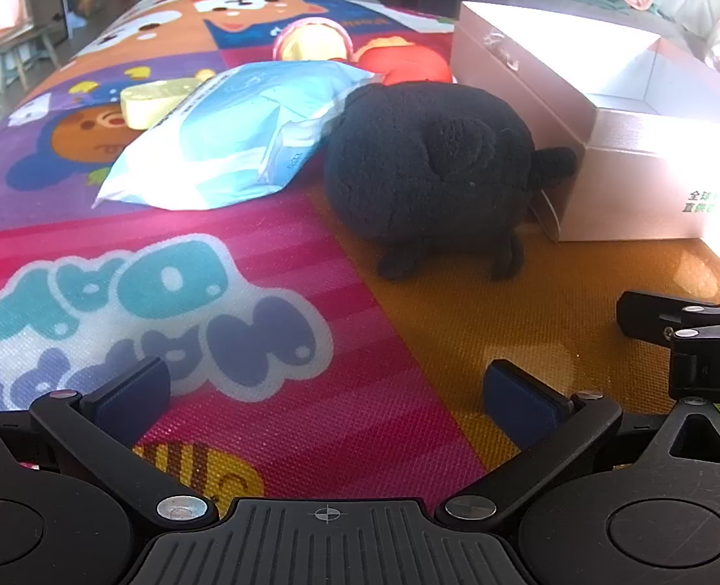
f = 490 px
From the camera, how far is pixel <388, 212>?
A) 7 cm
B) 17 cm
C) 11 cm
B
For this image, determine the depth of pixel <154, 259>.
A) 2 cm
B) 4 cm
C) 19 cm
D) 9 cm
C
What depth would a depth sensor at the camera report for pixel <431, 283>?
A) 111 cm
B) 19 cm
C) 62 cm
D) 34 cm
B
Quick check: how far is pixel <154, 259> from pixel <388, 212>?
A) 10 cm
B) 15 cm
A
